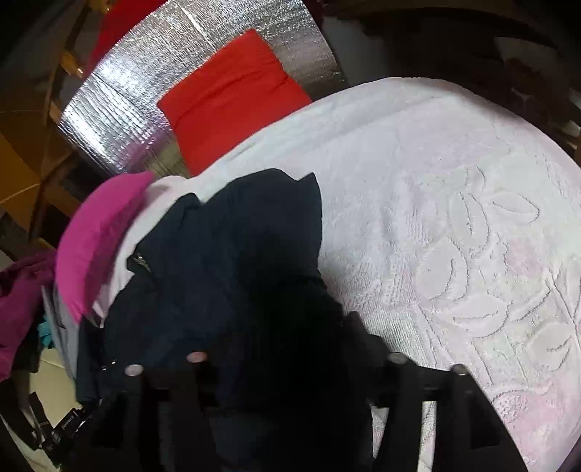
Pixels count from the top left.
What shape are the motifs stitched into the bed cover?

Leaf or petal shapes

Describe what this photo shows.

A dark garment lies across a bed with a pale, leaf-patterned quilted cover. Several cushions sit along the far side of the bed, and a dark gripper reaches in from the bottom of the view. The picture is tilted, and the edges of the room are dim.

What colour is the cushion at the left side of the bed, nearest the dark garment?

Bright pink or magenta

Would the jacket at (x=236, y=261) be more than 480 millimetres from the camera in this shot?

no

